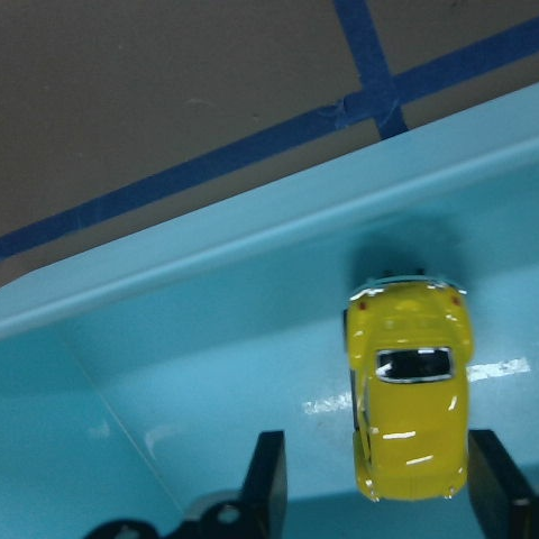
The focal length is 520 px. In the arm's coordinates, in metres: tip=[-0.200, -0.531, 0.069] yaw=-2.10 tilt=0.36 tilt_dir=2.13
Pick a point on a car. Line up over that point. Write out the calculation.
Car: pixel (408, 328)
Where the gripper would land: (380, 432)
Gap right in the picture ≈ 0.007 m
Gap up in the picture ≈ 0.033 m
Picture right, in the arm's axes = (cos(yaw), sin(yaw)) = (cos(-2.10), sin(-2.10)) = (-0.505, -0.863)
Picture up, in the arm's axes = (-sin(yaw), cos(yaw)) = (0.863, -0.505)
Move = gap right × picture right + gap up × picture up = 0.007 × (-0.505, -0.863) + 0.033 × (0.863, -0.505) = (0.025, -0.023) m
Goal = tip + move = (-0.200, -0.531) + (0.025, -0.023) = (-0.175, -0.554) m
Length of the move = √(0.025² + (-0.023)²) = 0.034 m
Lined up already (within 0.02 m)? 0.034 ≥ 0.02, so no
